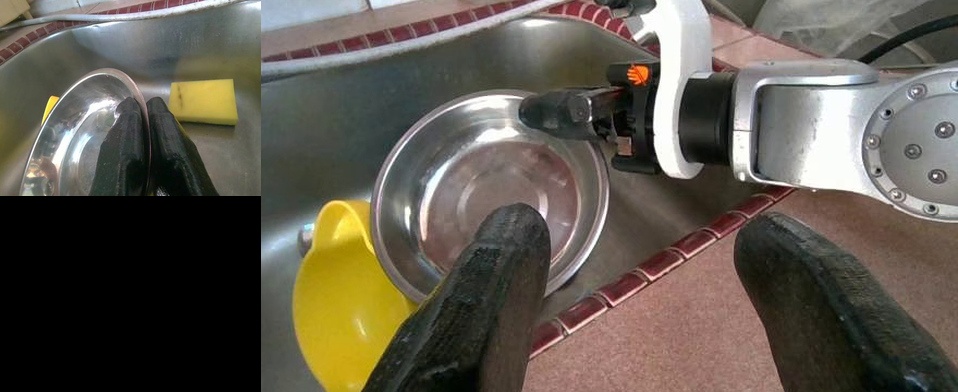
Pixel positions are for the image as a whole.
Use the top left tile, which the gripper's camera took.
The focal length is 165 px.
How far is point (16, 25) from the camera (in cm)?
34.6
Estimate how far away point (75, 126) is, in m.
0.184
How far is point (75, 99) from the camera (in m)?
0.175
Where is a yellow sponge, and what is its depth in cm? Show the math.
Pixel: (202, 101)
Opposite edges: (201, 80), (203, 123)
Size in pixels = sqrt((203 - 201)^2 + (123 - 80)^2) = 43 px
True size: about 6.7 cm
Distance = focal length * true size / size in pixels = 165 * 6.7 / 43 = 25.7 cm
